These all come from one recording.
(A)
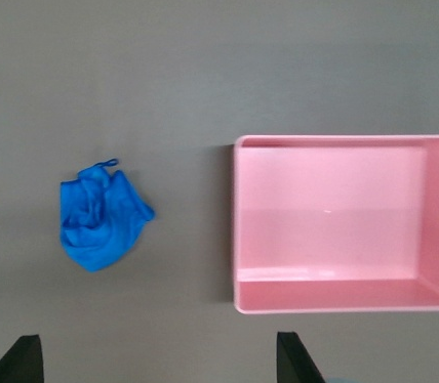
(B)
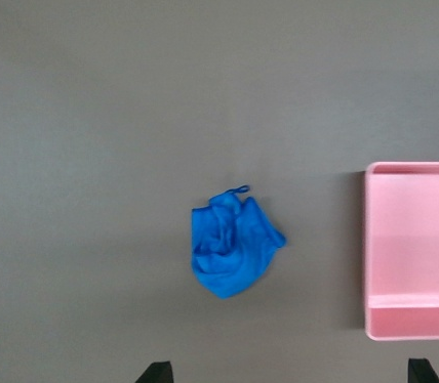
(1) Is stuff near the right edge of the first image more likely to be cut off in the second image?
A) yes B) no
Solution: A) yes
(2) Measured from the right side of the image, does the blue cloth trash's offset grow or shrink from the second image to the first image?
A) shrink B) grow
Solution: B) grow
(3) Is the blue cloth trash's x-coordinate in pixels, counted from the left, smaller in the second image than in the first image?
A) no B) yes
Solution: A) no
